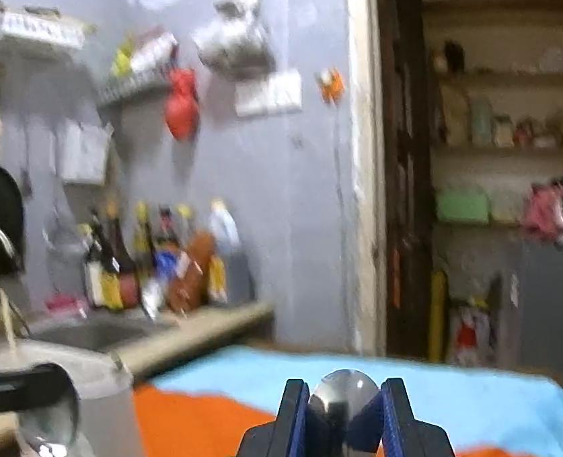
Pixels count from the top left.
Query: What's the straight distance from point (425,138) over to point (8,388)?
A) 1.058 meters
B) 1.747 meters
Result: B)
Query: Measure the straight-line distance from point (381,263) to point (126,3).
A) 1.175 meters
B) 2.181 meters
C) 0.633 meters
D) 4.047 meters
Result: A)
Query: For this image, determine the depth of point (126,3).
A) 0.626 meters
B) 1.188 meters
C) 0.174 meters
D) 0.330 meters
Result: B)
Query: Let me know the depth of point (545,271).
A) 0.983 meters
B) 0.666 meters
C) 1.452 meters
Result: A)
